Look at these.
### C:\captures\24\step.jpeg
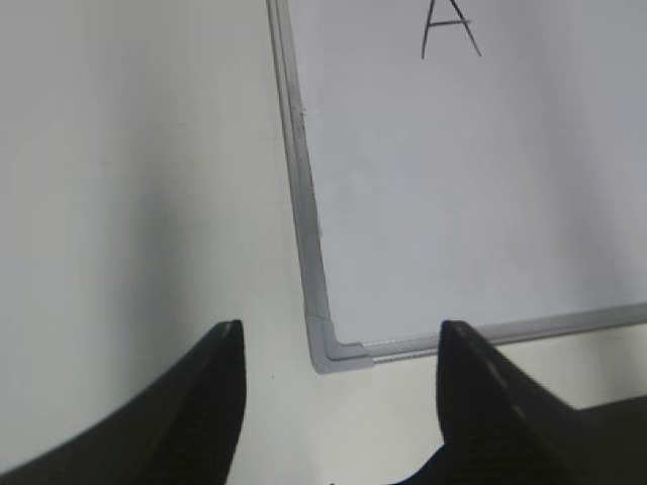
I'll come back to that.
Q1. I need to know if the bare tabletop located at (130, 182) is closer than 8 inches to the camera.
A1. No

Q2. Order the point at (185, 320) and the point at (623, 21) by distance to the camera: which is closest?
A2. The point at (185, 320)

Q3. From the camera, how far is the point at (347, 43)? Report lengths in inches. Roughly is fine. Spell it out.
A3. Nineteen inches

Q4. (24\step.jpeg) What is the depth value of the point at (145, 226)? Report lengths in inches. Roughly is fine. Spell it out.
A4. Seventeen inches

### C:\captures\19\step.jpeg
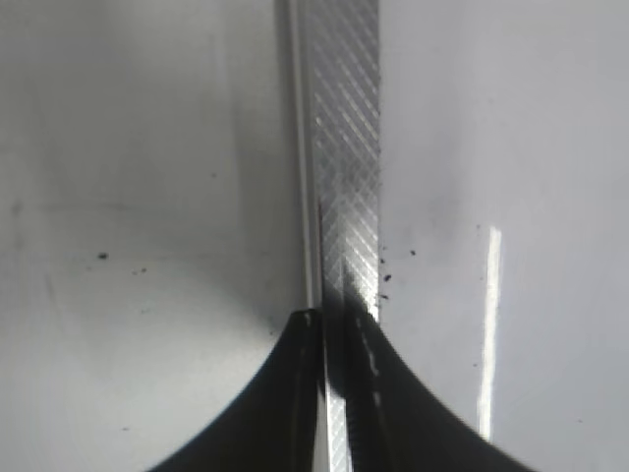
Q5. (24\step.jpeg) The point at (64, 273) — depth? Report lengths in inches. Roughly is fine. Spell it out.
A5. Sixteen inches

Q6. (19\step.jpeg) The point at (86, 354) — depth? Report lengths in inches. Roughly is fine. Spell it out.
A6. Five inches

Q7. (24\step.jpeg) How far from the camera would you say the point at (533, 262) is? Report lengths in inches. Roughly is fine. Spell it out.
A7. Seventeen inches

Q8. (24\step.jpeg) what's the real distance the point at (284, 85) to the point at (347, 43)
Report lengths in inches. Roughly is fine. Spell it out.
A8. Three inches

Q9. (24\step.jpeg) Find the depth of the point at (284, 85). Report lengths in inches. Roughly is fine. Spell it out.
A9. Eighteen inches

